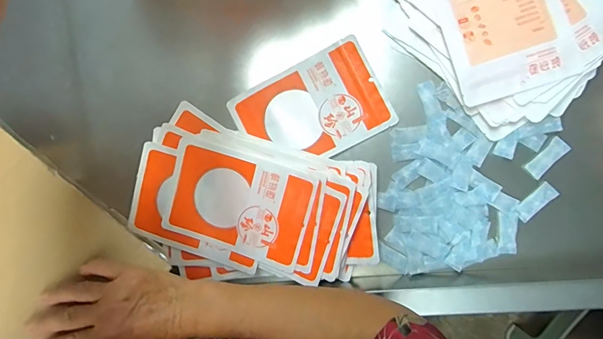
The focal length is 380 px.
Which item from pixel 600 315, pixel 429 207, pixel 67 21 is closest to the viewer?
pixel 429 207

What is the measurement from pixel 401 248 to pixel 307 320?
327 mm

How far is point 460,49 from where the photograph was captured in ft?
1.86

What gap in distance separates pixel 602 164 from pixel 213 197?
64.4 centimetres

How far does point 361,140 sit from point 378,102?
6.9cm

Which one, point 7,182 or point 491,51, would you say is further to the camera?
point 491,51

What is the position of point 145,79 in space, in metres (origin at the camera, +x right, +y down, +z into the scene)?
(-0.283, -0.163, 0.687)

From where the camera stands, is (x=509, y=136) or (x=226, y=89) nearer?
(x=509, y=136)

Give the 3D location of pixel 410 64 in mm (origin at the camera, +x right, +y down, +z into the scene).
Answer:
(176, -170, 612)

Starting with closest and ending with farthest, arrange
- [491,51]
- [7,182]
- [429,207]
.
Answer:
[7,182] < [491,51] < [429,207]

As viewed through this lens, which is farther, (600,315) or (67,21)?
(600,315)

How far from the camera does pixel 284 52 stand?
0.64m

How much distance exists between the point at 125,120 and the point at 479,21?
0.61 metres

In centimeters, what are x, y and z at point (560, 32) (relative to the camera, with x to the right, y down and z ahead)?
(37.1, -19.7, 54.4)

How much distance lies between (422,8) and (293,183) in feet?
1.11

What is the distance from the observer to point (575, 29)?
1.781 feet

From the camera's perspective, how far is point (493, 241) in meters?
0.62

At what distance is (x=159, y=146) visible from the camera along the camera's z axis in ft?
2.13

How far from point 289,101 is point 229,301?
0.37m

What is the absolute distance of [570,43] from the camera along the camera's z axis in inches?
21.33

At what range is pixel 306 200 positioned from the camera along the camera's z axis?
24.07 inches

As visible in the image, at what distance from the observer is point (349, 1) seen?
2.022 ft

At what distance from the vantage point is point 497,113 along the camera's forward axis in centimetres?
57.8
